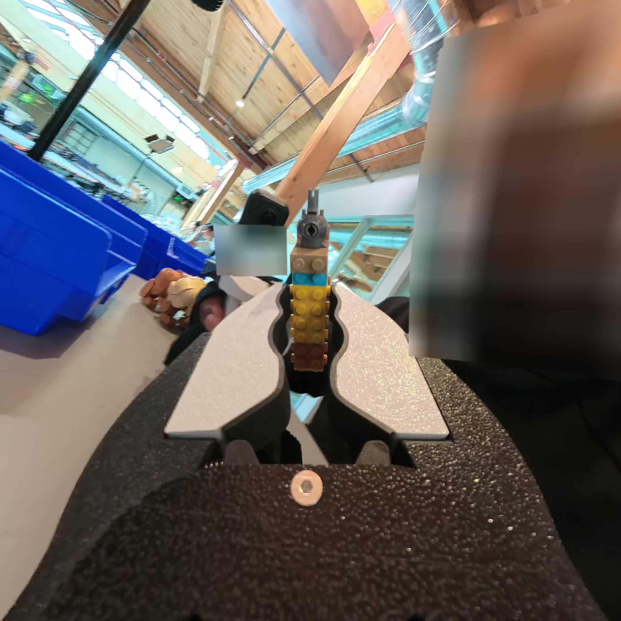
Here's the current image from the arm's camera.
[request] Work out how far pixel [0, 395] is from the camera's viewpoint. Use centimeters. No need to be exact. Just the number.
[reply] 15
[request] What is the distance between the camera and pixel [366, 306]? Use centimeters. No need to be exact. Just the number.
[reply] 11
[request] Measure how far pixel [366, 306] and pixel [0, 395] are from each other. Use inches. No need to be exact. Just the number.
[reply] 8
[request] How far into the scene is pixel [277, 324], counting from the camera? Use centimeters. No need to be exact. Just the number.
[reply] 10
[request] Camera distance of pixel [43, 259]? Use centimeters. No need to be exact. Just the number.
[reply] 19
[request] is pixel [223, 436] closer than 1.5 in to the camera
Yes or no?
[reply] No.
